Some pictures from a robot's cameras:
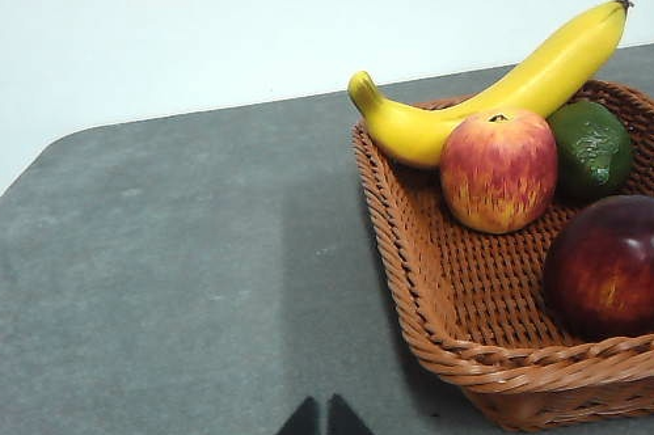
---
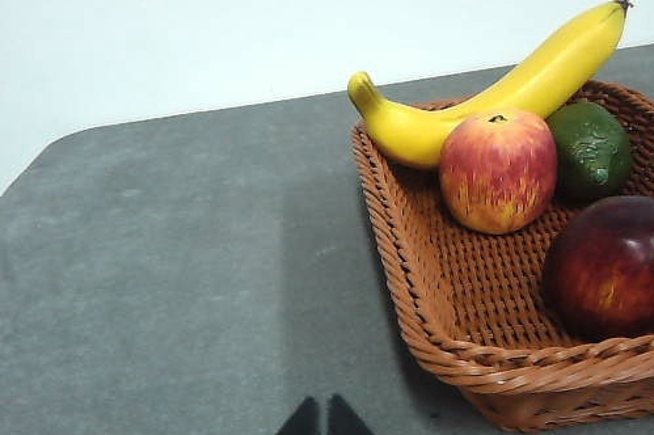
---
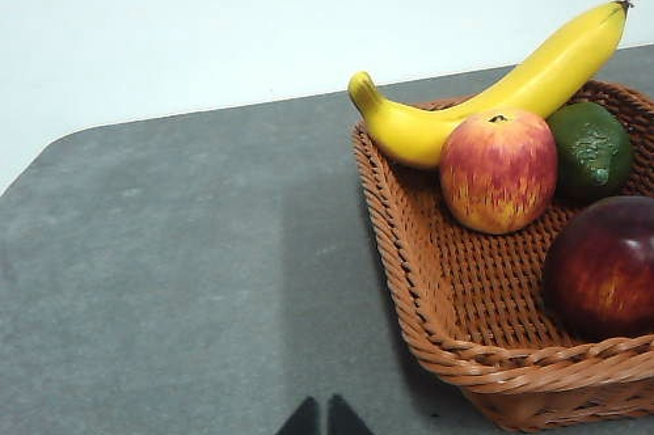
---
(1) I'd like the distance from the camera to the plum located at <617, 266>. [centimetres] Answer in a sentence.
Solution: The range from the camera to the plum located at <617, 266> is 25.7 centimeters.
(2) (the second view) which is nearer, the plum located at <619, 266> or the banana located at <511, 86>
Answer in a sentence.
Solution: Comparing how far the plum located at <619, 266> and the banana located at <511, 86> are from the camera, the nearer is the plum.
